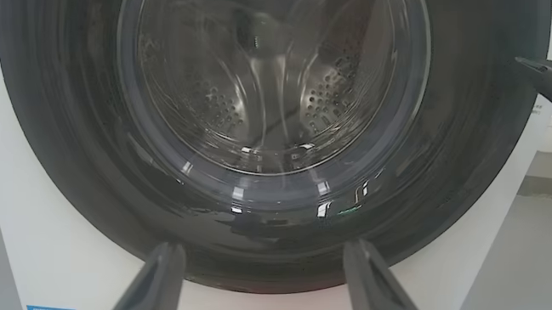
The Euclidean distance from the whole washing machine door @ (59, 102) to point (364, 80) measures 30 centimeters.
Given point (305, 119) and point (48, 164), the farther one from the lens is point (305, 119).
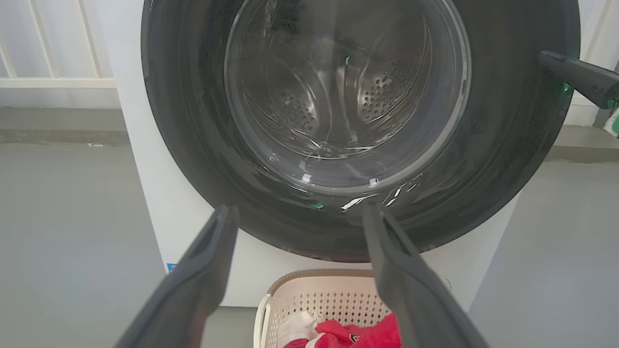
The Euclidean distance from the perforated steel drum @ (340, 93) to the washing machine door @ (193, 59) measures 21 centimeters.
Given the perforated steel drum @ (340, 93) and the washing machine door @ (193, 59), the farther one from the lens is the perforated steel drum.
